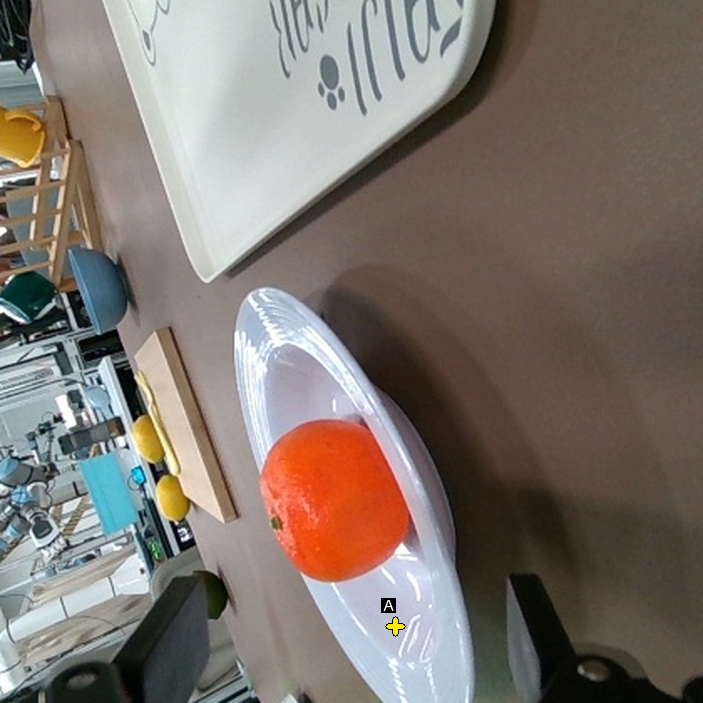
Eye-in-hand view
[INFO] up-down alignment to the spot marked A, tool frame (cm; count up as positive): -9.1
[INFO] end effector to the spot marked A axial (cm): 14.8
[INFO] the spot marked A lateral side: right
